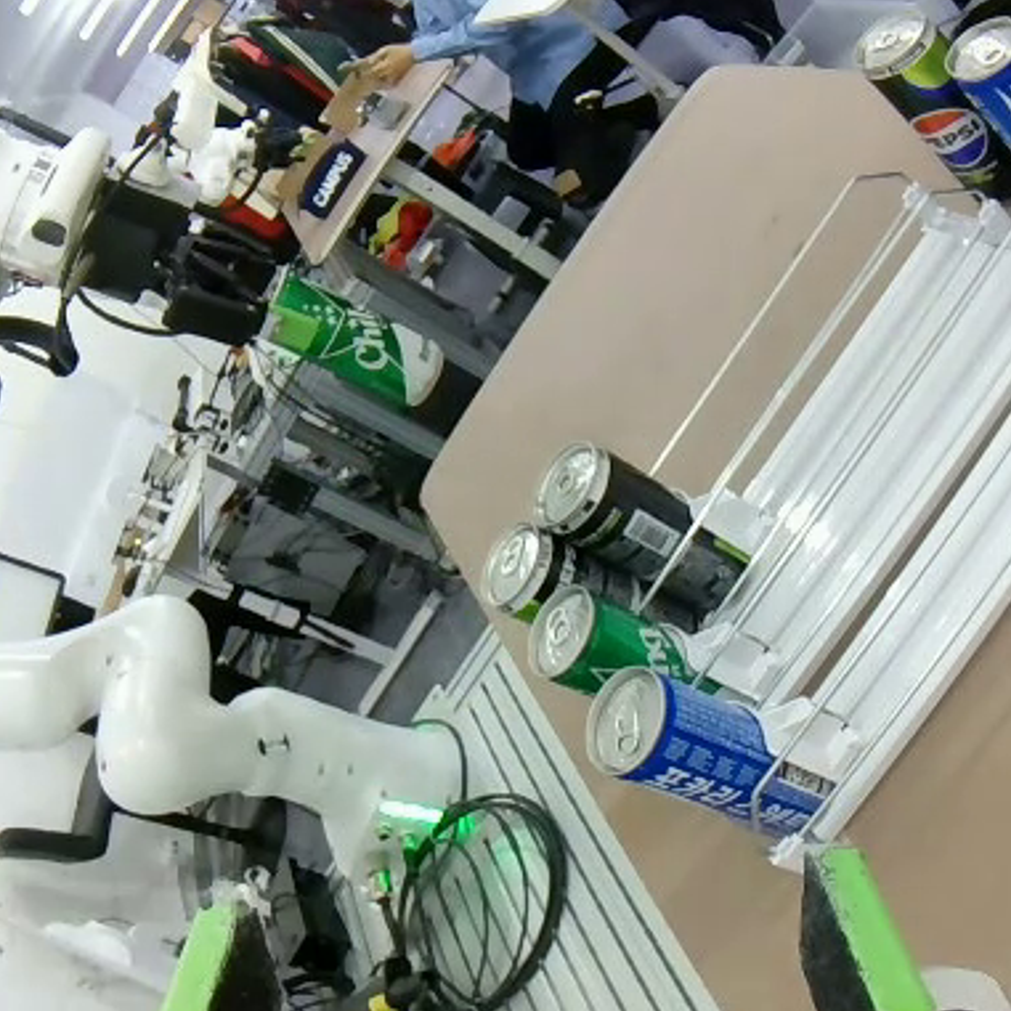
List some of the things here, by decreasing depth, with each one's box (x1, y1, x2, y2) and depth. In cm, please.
1. black soda can: [536, 443, 748, 618], 53.1 cm
2. blue soda can: [586, 669, 833, 839], 41.9 cm

